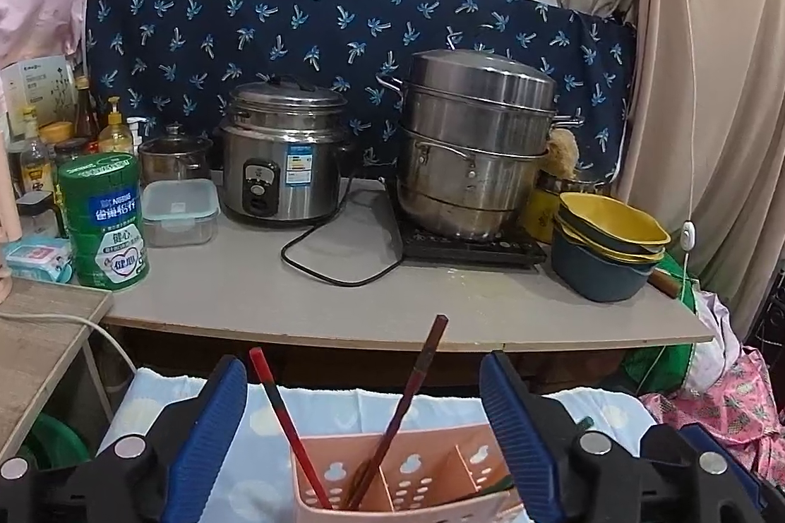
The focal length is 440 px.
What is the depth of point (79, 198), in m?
0.510
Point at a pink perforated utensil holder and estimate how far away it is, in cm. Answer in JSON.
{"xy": [402, 520], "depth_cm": 23.0}
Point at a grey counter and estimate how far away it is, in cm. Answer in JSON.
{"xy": [430, 301], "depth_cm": 67.0}
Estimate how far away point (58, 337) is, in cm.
43.5
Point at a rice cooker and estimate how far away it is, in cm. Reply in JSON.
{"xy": [282, 160], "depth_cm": 76.7}
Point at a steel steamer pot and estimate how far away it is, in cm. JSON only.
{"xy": [473, 146], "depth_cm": 68.8}
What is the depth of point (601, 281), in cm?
69.3
